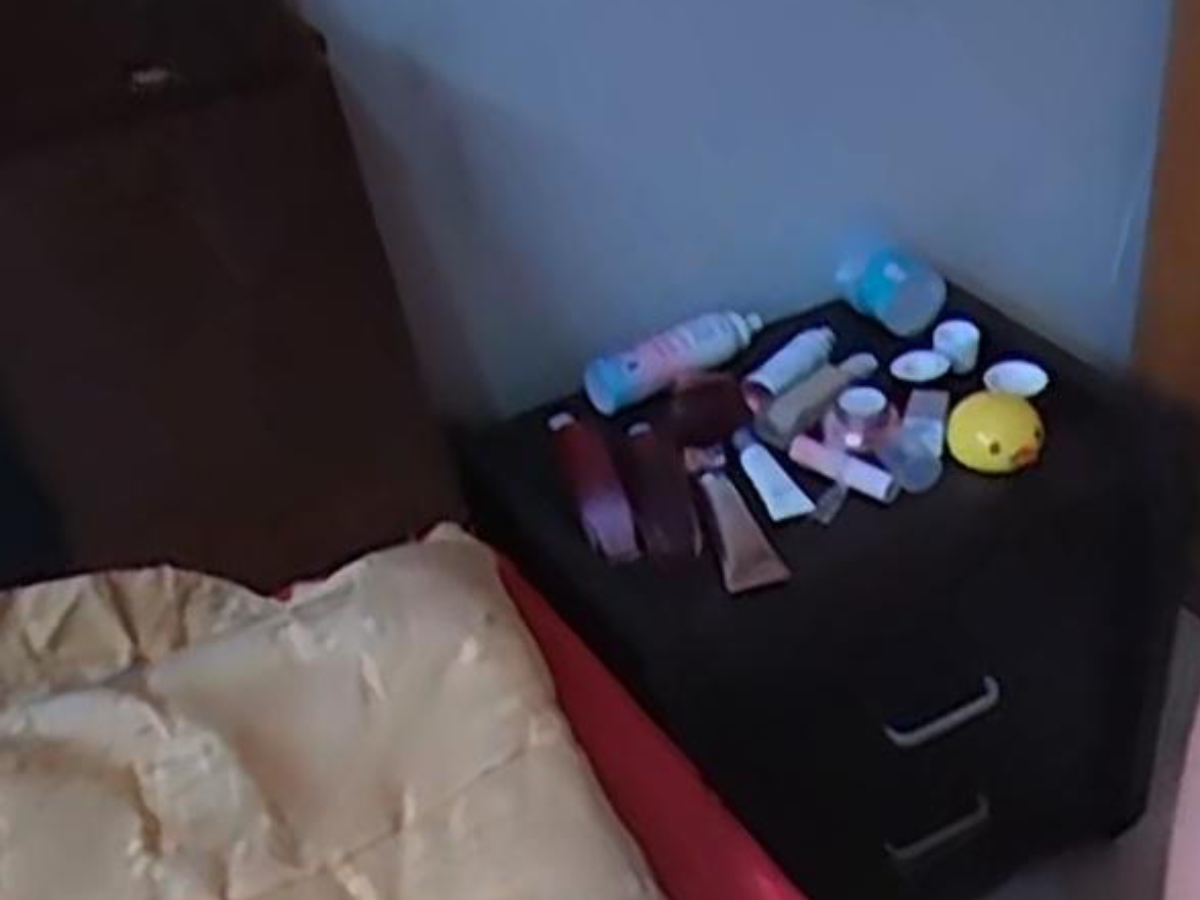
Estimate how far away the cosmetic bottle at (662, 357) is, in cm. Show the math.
Endpoints: (587, 394), (760, 318)
Physical size ≈ 15.4 cm
Size in pixels = √((760 - 587)² + (394 - 318)²) = 189 px
Focal length ≈ 1560 px
Distance = focal length · physical size / size in pixels = 1560 · 15.4 / 189 = 127.1 cm
